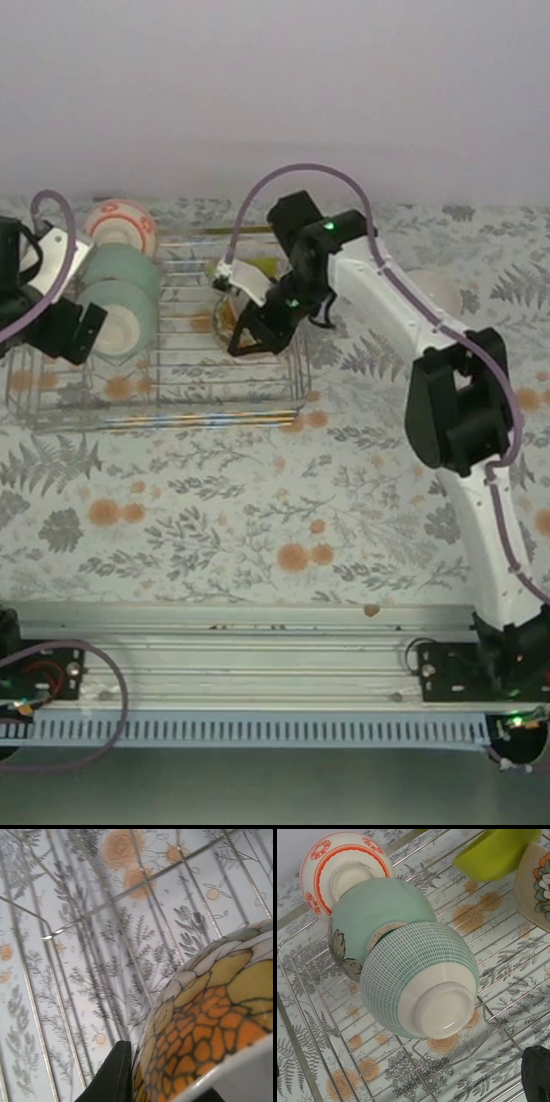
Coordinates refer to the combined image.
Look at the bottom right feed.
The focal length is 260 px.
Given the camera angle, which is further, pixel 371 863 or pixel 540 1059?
pixel 371 863

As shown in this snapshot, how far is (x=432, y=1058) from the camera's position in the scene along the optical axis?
1.084 ft

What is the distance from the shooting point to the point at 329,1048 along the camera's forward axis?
1.163ft

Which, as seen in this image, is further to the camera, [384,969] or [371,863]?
[371,863]

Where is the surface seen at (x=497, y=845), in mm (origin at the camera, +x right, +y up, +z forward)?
(85, 122, 274)

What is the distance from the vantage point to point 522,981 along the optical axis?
1.141 ft

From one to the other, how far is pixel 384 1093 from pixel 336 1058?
0.075 meters

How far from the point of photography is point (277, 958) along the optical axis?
412mm

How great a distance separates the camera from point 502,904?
1.280 feet

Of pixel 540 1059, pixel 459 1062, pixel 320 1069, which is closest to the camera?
pixel 540 1059

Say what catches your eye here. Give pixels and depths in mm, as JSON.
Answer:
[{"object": "mint bowl", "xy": [377, 907], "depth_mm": 235}]

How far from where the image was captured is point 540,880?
253 mm

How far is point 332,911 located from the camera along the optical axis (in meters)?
0.273

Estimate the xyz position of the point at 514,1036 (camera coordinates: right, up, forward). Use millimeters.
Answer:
(121, -86, 326)

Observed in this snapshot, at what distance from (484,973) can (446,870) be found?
0.600 ft

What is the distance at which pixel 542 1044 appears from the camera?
12.54 inches

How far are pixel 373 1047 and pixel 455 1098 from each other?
118 mm

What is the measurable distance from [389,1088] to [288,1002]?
0.200 meters
